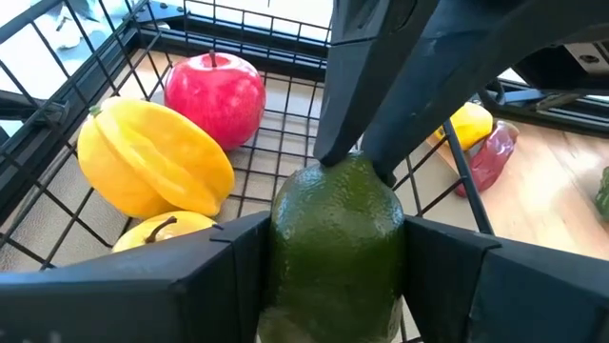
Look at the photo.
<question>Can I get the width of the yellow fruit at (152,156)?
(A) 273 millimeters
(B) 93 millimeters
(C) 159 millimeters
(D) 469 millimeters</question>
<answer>(B)</answer>
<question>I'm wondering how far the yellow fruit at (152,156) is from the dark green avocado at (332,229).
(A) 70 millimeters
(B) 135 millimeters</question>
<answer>(B)</answer>
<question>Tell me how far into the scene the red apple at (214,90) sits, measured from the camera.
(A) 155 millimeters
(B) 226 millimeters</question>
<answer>(B)</answer>
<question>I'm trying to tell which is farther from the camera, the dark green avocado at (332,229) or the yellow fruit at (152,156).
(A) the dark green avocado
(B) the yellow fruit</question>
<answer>(B)</answer>
